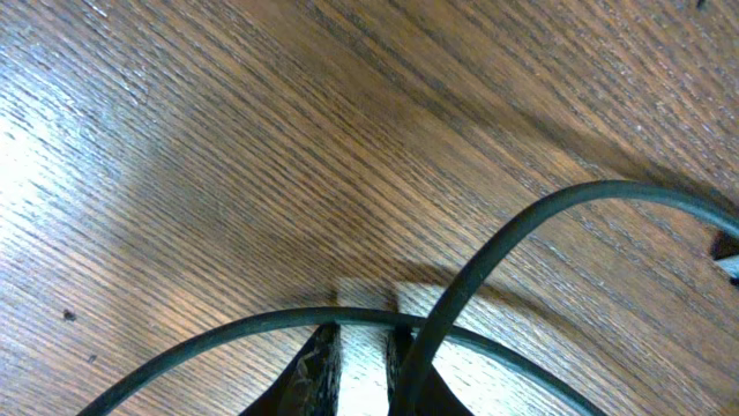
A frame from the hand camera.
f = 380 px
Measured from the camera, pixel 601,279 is 9.8 cm away.
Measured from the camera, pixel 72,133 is 8.2 cm away.
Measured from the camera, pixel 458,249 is 9.4 cm away.
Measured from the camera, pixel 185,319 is 9.5 cm away.
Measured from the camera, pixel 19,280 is 9.0 cm away.
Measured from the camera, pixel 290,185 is 8.7 cm away.
